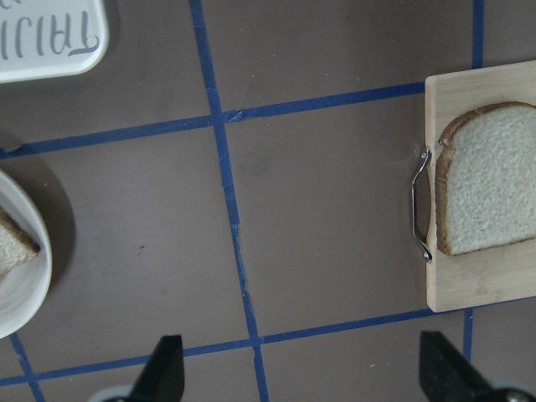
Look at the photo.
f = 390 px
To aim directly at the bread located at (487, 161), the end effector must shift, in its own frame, up.
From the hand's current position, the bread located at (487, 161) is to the right.
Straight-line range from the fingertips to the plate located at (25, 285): 32 centimetres.
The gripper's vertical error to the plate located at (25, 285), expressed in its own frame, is 5 centimetres down.
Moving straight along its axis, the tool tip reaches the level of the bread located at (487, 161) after 20 centimetres.
